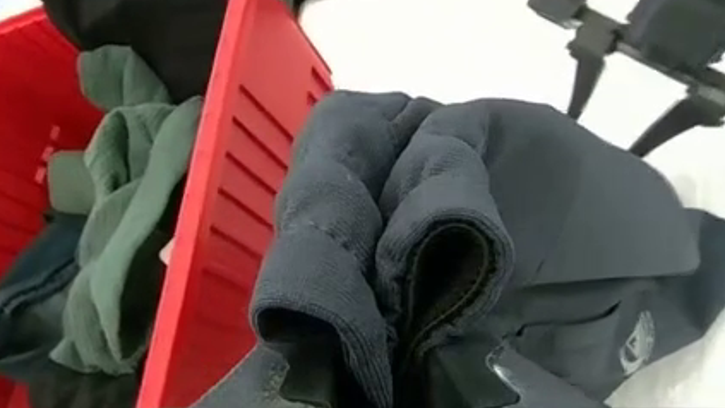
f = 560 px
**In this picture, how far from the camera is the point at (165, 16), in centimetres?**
56.1 centimetres, roughly.

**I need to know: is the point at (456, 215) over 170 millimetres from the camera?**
Nope

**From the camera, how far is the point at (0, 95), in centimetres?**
65.2 centimetres from the camera.

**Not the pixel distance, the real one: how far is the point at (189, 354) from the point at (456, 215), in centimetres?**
Around 31.6 centimetres, point to point.

